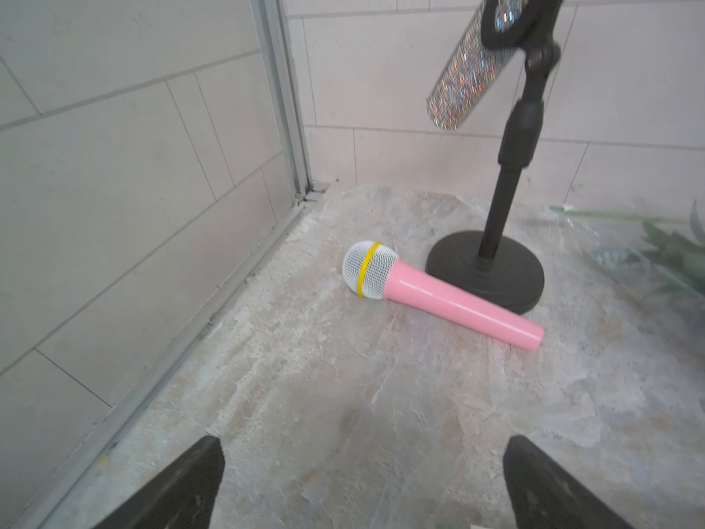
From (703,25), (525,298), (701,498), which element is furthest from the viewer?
(703,25)

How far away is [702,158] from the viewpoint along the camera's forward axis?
0.322 m

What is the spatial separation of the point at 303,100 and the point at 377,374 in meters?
0.386

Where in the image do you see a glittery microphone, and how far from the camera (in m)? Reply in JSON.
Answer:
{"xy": [472, 77], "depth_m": 0.229}

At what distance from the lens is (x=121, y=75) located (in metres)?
0.248

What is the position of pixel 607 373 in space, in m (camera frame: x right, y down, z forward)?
(0.191, 0.076, 0.208)

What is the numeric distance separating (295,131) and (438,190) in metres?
0.225

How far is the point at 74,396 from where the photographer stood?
0.248 metres

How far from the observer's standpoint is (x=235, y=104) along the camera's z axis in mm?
358

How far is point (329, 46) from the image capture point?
399mm

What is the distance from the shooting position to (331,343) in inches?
9.79

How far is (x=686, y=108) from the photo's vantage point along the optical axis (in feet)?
1.009

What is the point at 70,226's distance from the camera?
9.21 inches

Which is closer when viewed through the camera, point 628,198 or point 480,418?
point 480,418

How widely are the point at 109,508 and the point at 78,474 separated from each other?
0.197 ft

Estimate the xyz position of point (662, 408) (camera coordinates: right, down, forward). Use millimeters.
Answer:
(211, 92, 187)

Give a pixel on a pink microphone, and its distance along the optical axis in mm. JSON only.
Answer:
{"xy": [449, 303], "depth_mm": 243}

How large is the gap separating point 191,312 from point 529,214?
418 millimetres

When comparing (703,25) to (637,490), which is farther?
(703,25)
